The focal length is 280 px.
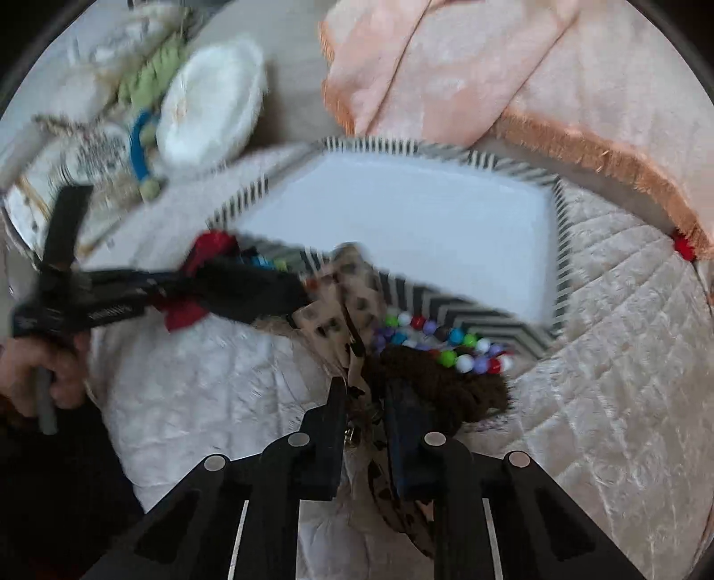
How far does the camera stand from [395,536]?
0.104m

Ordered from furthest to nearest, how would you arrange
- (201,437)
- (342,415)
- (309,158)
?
1. (309,158)
2. (201,437)
3. (342,415)

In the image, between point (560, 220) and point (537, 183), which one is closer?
point (560, 220)

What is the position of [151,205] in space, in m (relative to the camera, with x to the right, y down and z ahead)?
(-0.495, -0.267, 0.479)

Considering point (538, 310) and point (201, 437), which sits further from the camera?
point (538, 310)

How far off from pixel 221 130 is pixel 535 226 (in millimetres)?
562

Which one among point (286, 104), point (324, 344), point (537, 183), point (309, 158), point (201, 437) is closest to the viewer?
point (324, 344)

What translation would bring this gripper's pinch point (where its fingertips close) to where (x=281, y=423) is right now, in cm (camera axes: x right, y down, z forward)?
(-4.7, 2.7, 2.2)

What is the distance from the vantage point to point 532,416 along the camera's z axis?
5.16 inches

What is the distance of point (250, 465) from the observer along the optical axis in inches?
2.82

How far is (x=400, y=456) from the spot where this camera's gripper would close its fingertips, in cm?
5.7

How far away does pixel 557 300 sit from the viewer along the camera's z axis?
0.146 meters

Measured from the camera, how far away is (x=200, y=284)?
0.172 meters

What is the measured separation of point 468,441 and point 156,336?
10.57 inches

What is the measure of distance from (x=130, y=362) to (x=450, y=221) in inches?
13.31

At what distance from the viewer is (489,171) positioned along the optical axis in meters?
0.266

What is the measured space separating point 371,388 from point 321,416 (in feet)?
0.107

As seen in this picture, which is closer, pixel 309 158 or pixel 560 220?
pixel 560 220

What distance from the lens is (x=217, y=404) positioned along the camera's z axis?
16.3 cm

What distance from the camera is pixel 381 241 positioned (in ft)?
0.769

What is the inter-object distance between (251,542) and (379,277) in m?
0.151

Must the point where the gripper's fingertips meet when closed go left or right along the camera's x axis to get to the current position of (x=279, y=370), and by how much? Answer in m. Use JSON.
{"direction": "left", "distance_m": 0.054}

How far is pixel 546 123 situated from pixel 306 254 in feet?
1.180

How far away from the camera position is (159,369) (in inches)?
7.36

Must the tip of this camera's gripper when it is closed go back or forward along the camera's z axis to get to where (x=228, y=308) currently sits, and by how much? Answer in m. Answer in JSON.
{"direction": "forward", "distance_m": 0.030}

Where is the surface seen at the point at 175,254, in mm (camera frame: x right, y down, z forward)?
(-245, -82, 301)

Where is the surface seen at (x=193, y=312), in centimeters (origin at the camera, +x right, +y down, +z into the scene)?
(-13.3, -0.4, 19.3)
